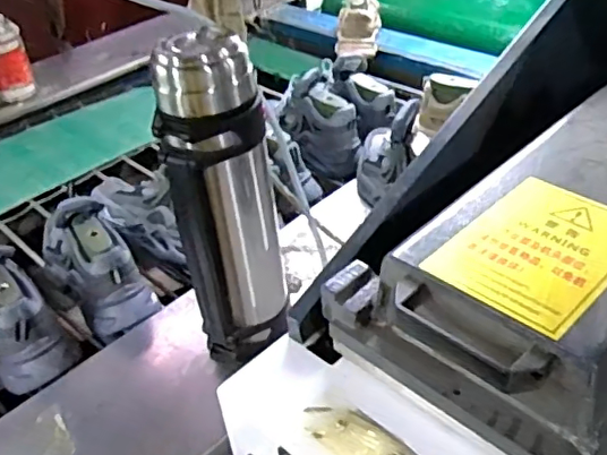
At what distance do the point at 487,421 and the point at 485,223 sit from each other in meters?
0.17

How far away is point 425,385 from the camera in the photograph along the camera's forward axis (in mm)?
552

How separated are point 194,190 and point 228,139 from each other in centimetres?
6.7

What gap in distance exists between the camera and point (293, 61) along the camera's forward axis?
1623 mm

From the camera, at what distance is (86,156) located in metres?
1.45

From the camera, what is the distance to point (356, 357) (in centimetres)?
62.5

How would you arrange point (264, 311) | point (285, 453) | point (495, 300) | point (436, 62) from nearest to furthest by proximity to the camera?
point (495, 300) → point (285, 453) → point (264, 311) → point (436, 62)

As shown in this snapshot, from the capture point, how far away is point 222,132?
664 mm

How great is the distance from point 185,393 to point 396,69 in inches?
41.88

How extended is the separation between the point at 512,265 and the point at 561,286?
0.04m

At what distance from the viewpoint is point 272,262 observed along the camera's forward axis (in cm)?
80.9

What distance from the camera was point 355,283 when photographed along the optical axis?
62.1cm

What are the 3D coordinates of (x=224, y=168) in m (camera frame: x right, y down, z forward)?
(-0.086, -0.065, 0.700)

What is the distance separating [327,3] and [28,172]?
3.537ft

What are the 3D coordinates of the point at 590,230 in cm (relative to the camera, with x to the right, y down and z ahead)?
(25.0, 0.2, 54.6)

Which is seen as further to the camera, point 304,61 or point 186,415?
point 304,61

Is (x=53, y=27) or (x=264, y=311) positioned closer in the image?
(x=264, y=311)

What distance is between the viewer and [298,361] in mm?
640

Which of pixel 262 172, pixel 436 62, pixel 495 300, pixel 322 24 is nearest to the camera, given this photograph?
pixel 495 300

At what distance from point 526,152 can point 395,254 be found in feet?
0.67

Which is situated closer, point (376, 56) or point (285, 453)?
point (285, 453)

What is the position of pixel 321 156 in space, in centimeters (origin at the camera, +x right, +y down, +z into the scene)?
(3.4, -13.7, 123.3)

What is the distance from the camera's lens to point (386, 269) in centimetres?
55.7
